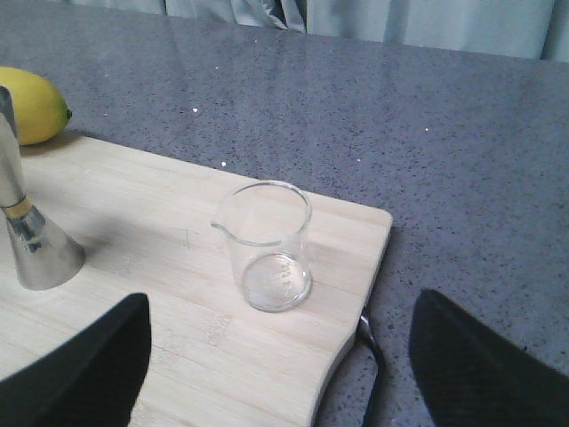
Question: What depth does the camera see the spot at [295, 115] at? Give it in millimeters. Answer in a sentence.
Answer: The spot at [295, 115] appears at a camera distance of 446 millimeters.

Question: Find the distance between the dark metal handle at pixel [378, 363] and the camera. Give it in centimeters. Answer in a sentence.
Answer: The depth of the dark metal handle at pixel [378, 363] is 23.6 centimeters.

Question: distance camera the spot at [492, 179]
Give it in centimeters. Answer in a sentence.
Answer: The distance from the camera to the spot at [492, 179] is 35.8 centimeters.

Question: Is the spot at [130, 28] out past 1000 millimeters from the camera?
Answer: nope

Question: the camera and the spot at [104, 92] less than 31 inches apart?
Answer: yep

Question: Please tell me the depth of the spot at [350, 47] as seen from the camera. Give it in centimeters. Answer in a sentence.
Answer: The spot at [350, 47] appears at a camera distance of 56.4 centimeters.

